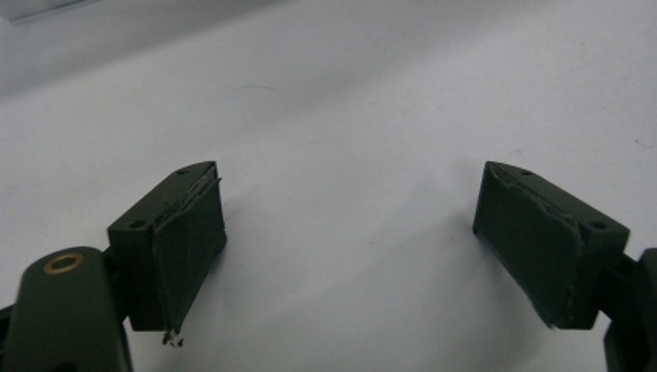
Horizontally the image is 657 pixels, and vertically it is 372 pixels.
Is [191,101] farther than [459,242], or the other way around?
[191,101]

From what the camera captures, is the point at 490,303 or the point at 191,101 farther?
the point at 191,101

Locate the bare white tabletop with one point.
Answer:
[349, 99]

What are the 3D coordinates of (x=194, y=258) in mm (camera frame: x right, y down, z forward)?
(-29, 16, 73)

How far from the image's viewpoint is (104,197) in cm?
10.8

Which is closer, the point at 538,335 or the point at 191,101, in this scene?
the point at 538,335

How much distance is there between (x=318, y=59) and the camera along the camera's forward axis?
0.444 ft

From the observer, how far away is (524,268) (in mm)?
75

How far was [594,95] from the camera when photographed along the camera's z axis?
130mm

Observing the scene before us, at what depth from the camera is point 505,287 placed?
0.097 meters

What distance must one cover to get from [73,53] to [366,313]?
0.494 ft

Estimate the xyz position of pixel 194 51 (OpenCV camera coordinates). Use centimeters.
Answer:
(-5.5, -5.5, 13.6)

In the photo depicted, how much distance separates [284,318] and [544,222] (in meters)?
0.068

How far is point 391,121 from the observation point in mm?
123

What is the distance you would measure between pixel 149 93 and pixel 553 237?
5.33 inches

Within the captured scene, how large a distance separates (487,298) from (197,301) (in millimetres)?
82

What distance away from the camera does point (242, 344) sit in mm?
90

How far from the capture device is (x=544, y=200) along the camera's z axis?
0.069m
